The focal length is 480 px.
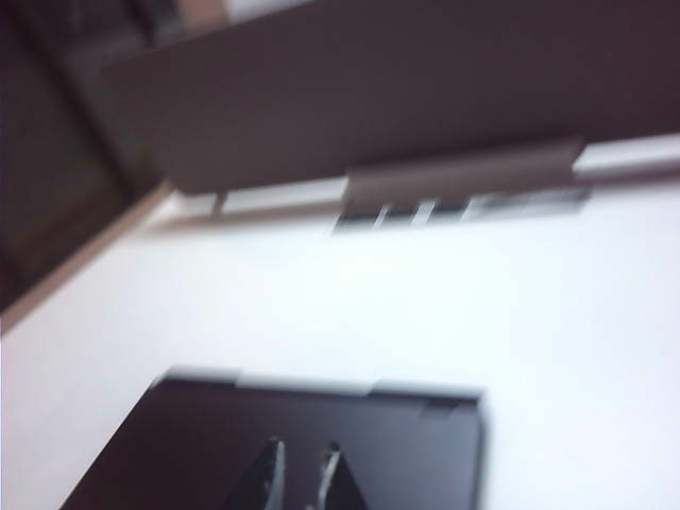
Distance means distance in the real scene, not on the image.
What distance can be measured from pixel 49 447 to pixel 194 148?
56.5 cm

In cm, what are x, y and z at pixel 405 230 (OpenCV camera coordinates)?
(8.6, -3.4, 70.3)

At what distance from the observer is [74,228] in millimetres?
2386

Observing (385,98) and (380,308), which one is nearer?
(380,308)

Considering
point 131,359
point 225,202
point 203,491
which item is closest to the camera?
point 203,491

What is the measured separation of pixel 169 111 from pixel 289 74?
0.264 meters

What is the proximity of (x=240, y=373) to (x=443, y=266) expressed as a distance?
0.274 metres

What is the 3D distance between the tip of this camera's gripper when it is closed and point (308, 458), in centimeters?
34.2

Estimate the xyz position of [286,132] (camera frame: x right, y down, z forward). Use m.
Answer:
(-0.103, -0.209, 0.833)

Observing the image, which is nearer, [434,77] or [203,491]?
[203,491]

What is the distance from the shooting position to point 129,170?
104.09 inches

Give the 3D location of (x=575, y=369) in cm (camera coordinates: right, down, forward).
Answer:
(19.7, 10.0, 41.8)

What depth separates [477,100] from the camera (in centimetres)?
69.3

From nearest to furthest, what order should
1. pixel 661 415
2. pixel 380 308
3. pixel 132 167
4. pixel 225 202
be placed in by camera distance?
pixel 661 415
pixel 380 308
pixel 225 202
pixel 132 167

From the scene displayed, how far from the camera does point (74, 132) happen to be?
2401 millimetres

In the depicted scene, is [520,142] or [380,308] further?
[520,142]

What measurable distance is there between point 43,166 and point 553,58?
7.761 feet

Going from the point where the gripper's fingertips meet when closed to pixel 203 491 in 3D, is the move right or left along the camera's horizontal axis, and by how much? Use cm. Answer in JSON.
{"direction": "left", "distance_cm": 11.3}

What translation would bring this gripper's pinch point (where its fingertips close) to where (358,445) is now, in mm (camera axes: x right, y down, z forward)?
(19, 123, 308)

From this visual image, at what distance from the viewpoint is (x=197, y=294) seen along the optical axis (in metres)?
0.734

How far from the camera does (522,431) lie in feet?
1.262

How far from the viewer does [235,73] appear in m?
0.790

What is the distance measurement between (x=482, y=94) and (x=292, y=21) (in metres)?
0.293

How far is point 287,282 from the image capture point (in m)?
0.683

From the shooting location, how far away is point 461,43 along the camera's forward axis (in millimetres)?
649

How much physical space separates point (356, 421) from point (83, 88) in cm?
259.2

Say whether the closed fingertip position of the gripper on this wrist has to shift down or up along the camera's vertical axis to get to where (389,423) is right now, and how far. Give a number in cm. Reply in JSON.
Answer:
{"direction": "down", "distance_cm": 10.8}
